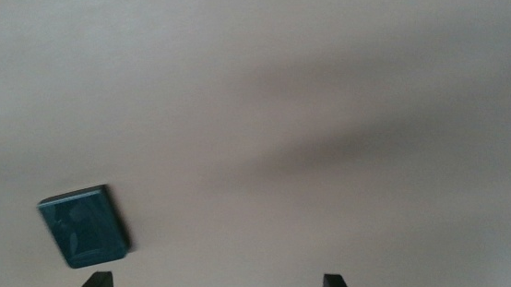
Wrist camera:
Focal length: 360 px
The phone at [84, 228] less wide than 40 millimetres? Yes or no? no
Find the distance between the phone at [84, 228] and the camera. roughly 380 millimetres
